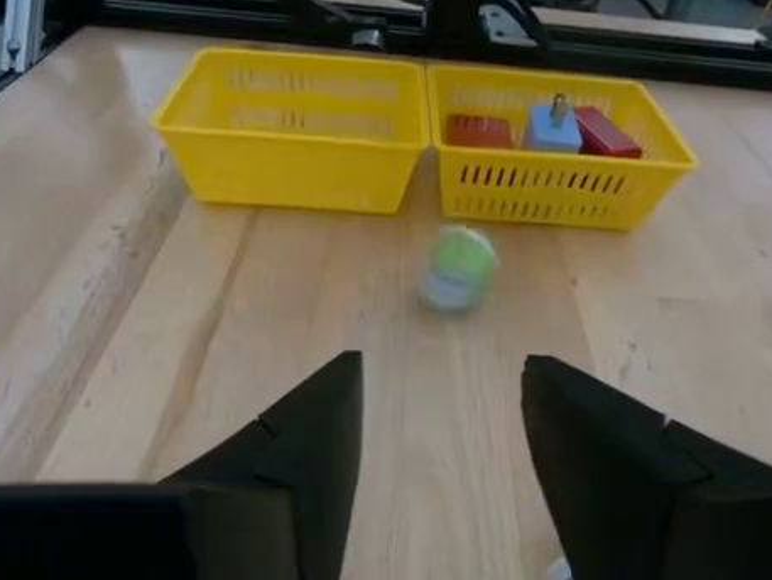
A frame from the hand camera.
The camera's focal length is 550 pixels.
to reach the red plug at <608, 141> do the jaws go right? Format: JSON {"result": true}
